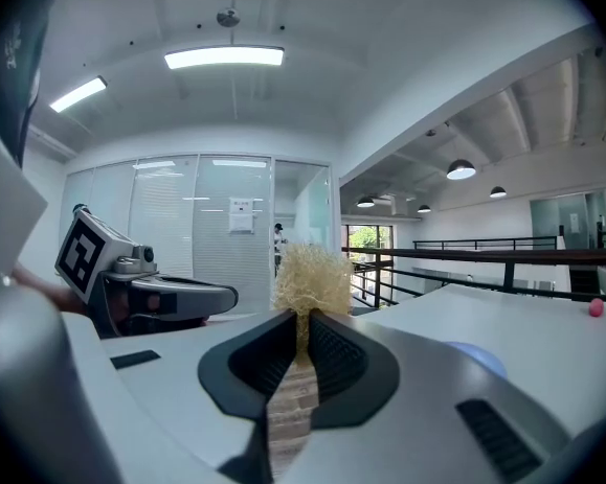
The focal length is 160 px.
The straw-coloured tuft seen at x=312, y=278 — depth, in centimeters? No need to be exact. 11 cm.
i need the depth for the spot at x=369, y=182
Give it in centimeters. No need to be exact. 557 cm.
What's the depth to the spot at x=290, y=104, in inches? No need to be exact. 90 in.
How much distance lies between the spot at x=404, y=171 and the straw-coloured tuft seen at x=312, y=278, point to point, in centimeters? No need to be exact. 642 cm.
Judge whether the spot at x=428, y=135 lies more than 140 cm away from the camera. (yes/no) Yes.
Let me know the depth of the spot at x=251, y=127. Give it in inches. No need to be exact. 85 in.
